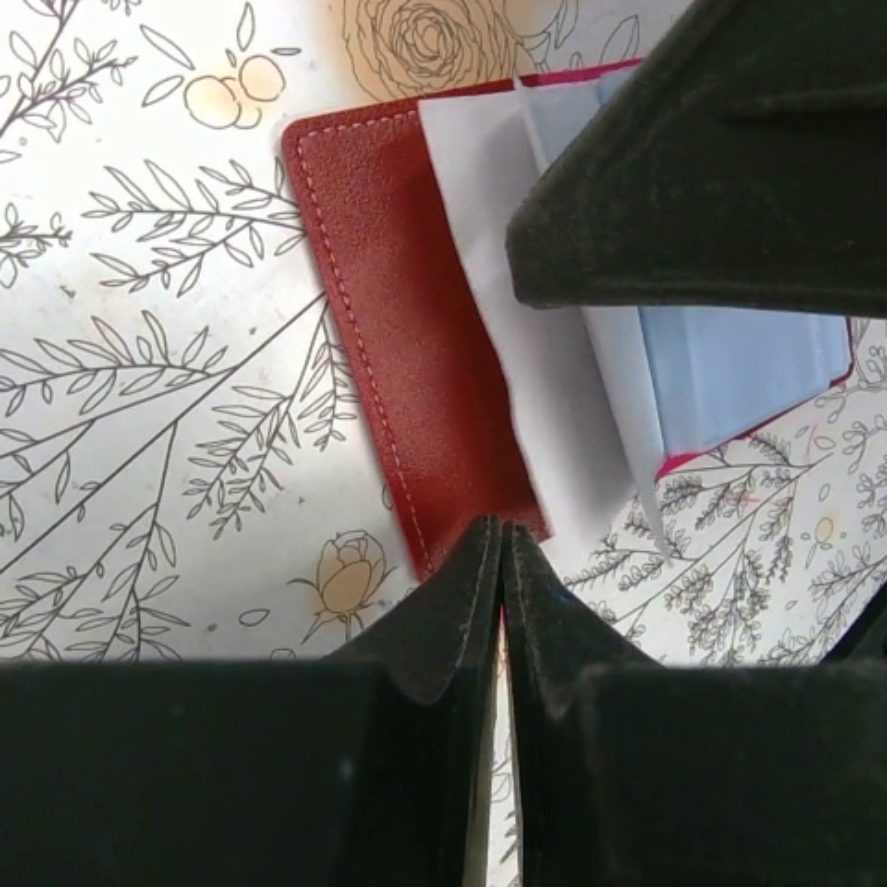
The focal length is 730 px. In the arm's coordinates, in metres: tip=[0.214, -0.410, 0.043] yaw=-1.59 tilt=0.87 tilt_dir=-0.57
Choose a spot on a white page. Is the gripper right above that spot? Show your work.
White page: pixel (479, 148)
Going straight down, the gripper lands at: (445, 511)
Error right in the image ~ 0.005 m
Error up in the image ~ 0.081 m
Image right, in the arm's axes = (cos(yaw), sin(yaw)) = (cos(-1.59), sin(-1.59)) = (-0.019, -1.000)
Image up, in the arm's axes = (-sin(yaw), cos(yaw)) = (1.000, -0.019)
Move = error right * image right + error up * image up = 0.005 * (-0.019, -1.000) + 0.081 * (1.000, -0.019) = (0.081, -0.007) m
New position = tip + move = (0.214, -0.410) + (0.081, -0.007) = (0.295, -0.417) m
Length of the move = sqrt(0.081**2 + (-0.007)**2) = 0.081 m
Lined up (within 0.02 m)? 0.081 >= 0.02, so no
